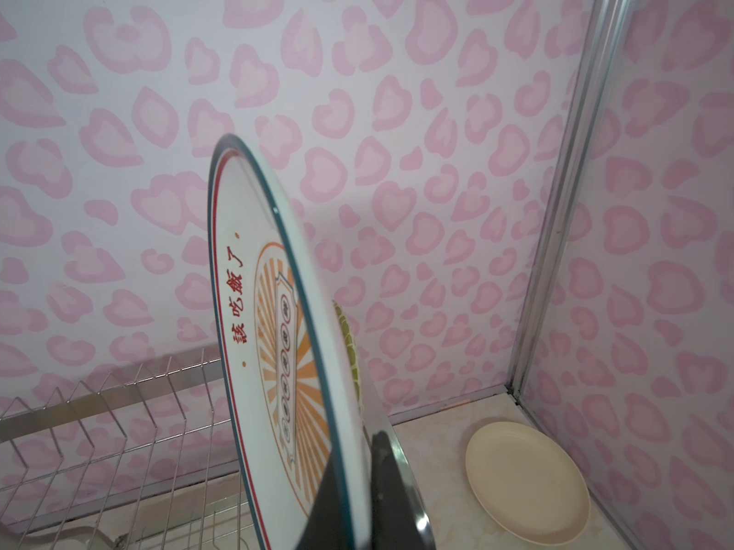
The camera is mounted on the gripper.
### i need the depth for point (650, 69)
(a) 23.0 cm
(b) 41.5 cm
b

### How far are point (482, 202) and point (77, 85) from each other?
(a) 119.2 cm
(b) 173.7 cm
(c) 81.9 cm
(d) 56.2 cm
d

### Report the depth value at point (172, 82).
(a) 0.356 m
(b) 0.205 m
a

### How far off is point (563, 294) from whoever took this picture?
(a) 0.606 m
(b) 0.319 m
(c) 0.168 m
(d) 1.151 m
a

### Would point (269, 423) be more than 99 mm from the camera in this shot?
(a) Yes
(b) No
a

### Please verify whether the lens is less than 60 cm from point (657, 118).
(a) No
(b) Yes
b

